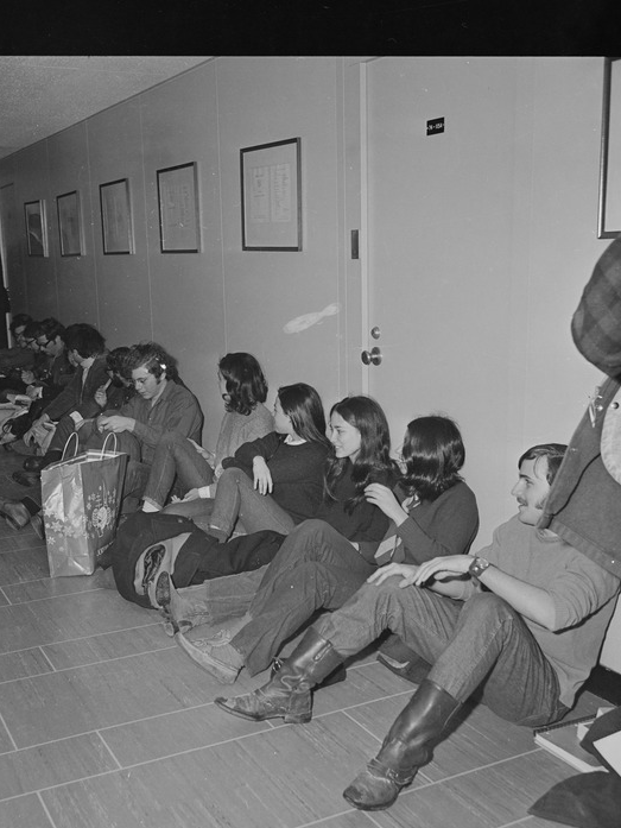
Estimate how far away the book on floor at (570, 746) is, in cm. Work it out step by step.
Endpoints: (534, 733), (603, 766)
Actual size ≈ 18.2 cm
Apparent size = √((603 − 534)² + (766 − 733)²) = 76 px
Focal length ≈ 880 px
Distance from the camera = focal length × actual size / apparent size = 880 × 18.2 / 76 = 210.7 cm
